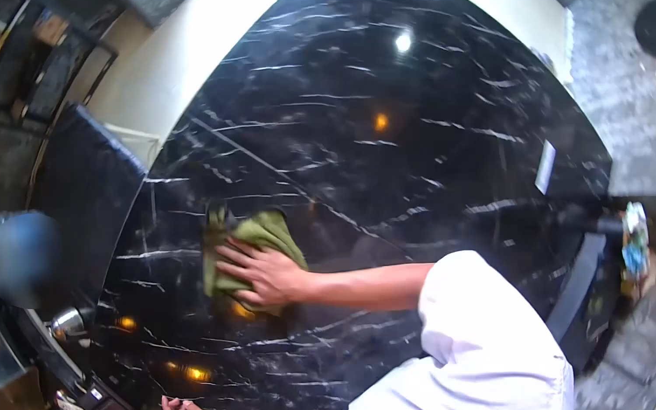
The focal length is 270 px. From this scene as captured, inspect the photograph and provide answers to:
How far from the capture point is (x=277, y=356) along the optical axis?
53.1cm

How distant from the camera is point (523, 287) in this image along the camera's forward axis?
21.63 inches

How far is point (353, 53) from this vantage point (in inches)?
21.41

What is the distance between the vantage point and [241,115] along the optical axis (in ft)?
1.746

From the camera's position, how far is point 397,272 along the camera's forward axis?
0.462m

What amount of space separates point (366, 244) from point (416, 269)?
0.383ft

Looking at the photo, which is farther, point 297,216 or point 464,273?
point 297,216

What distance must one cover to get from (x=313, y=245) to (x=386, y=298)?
0.589 ft

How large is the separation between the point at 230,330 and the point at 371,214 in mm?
398

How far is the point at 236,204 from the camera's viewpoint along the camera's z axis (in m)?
0.522

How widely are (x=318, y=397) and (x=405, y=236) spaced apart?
0.445 metres

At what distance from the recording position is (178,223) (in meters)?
0.532

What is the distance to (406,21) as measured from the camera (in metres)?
0.548

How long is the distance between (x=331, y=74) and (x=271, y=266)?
42.3cm

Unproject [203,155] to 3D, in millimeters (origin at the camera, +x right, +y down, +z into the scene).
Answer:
(-267, -109, 528)

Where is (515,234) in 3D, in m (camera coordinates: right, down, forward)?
(0.470, 0.069, 0.549)

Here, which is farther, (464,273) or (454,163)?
(454,163)

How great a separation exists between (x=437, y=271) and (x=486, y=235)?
31.9 centimetres

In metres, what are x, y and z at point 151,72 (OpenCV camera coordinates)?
(-1.156, -0.896, 1.343)

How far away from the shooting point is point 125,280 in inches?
20.64
